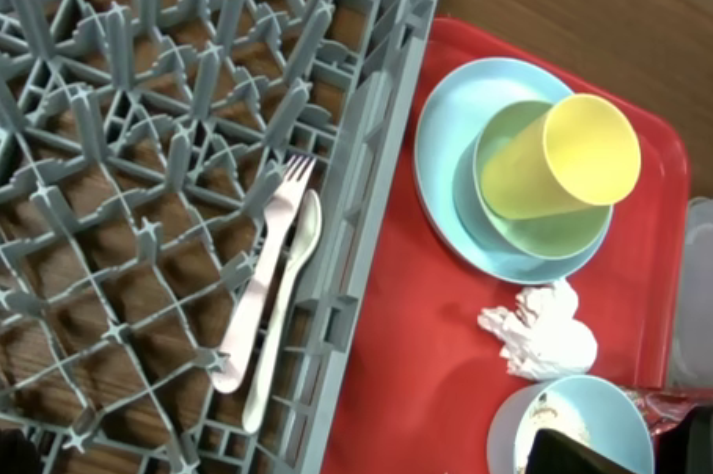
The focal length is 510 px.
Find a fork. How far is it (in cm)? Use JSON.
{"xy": [285, 203], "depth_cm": 33.6}
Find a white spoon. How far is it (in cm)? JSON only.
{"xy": [308, 222], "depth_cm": 34.1}
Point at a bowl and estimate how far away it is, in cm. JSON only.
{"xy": [599, 416], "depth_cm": 37.8}
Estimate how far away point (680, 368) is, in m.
0.419
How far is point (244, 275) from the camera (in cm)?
31.4
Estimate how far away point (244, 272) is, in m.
0.312
